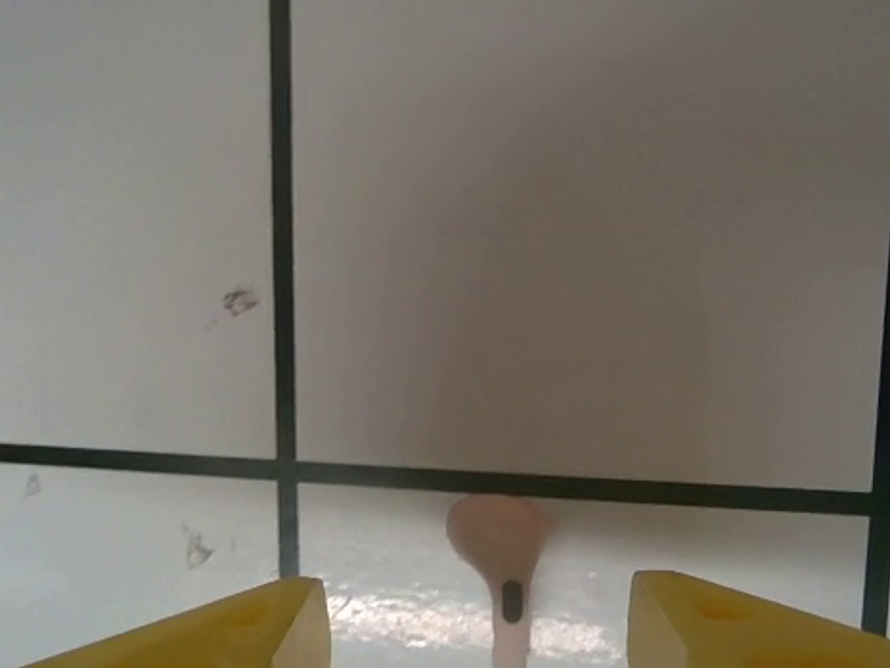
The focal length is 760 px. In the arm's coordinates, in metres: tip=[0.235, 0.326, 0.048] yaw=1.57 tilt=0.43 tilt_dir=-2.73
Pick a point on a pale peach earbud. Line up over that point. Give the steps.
Pale peach earbud: pixel (498, 544)
Where the gripper would land: (510, 531)
Offset right in the image ≈ -0.002 m
Offset up in the image ≈ -0.002 m
Image right, in the arm's axes = (cos(yaw), sin(yaw)) = (cos(1.57), sin(1.57)) = (0.001, 1.000)
Image up, in the arm's axes = (-sin(yaw), cos(yaw)) = (-1.000, 0.001)
Move = offset right × image right + offset up × image up = -0.002 × (0.001, 1.000) + (-0.002) × (-1.000, 0.001) = (0.002, -0.002) m
Target = tip + move = (0.235, 0.326) + (0.002, -0.002) = (0.237, 0.324) m
Length of the move = √(0.002² + (-0.002)²) = 0.003 m
Already lined up (within 0.02 m)? 0.003 < 0.02, so yes
